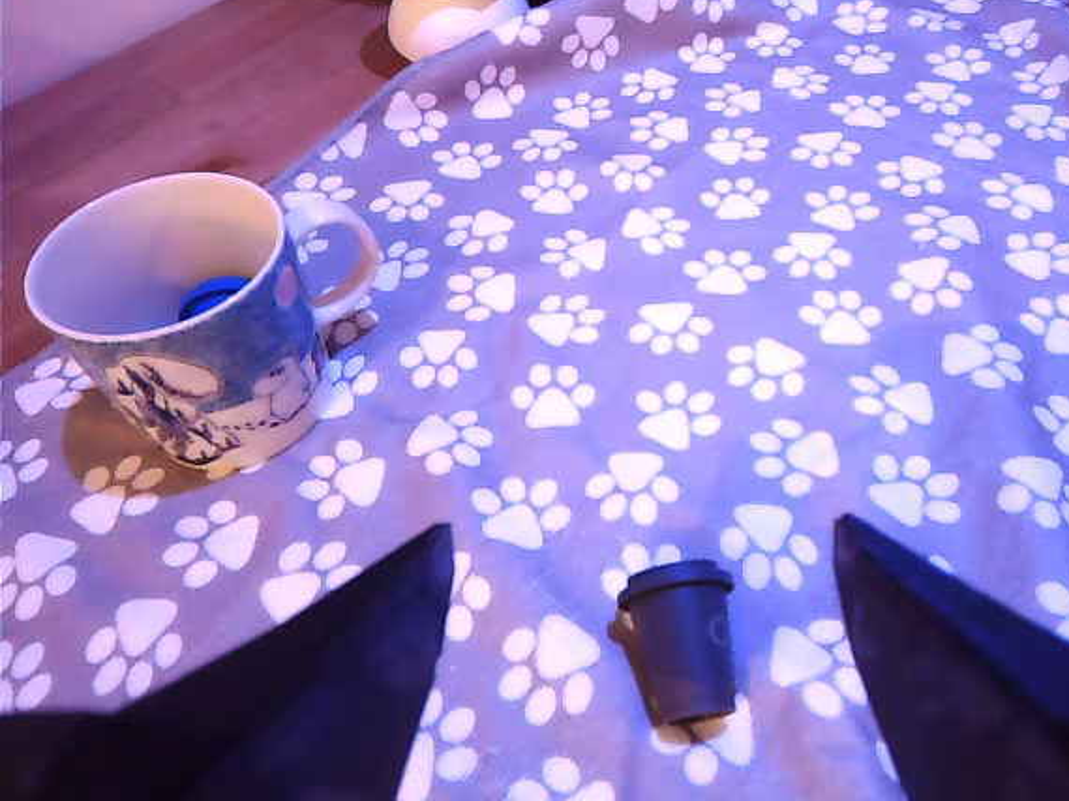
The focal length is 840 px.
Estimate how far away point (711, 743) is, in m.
0.247
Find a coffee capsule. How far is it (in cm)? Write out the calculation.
Location: (683, 636)
Endpoints: (639, 648), (729, 633)
Span in pixels = sqrt((729 - 639)^2 + (648 - 633)^2) = 91 px
Actual span ≈ 2.7 cm
Depth = focal length * actual span / span in pixels = 840 * 2.7 / 91 = 24.9 cm
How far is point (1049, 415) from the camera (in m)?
0.318
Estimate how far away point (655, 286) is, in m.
0.371
